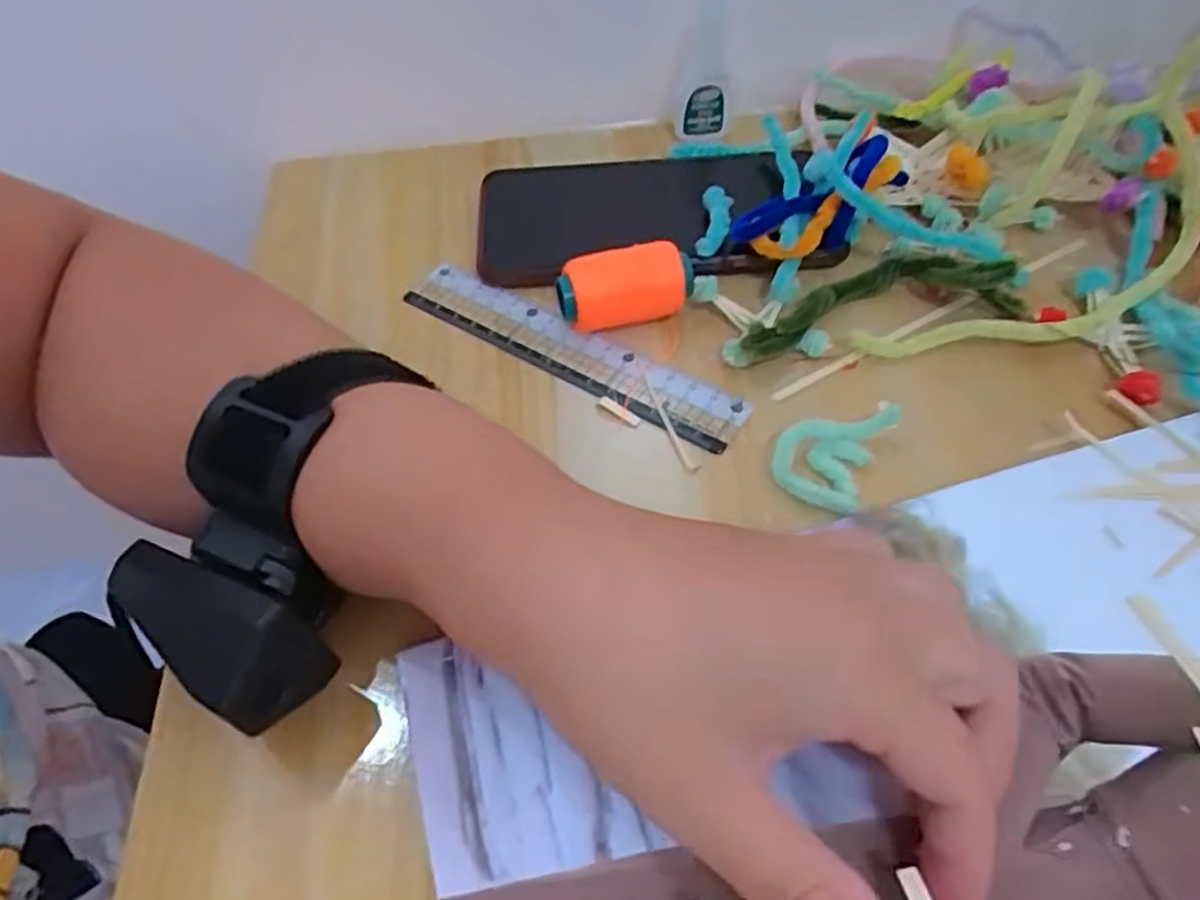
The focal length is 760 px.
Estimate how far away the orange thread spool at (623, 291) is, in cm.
31.7
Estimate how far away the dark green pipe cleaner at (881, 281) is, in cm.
31.4
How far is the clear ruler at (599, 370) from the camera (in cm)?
31.7
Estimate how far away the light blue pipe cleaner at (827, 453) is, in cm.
27.8
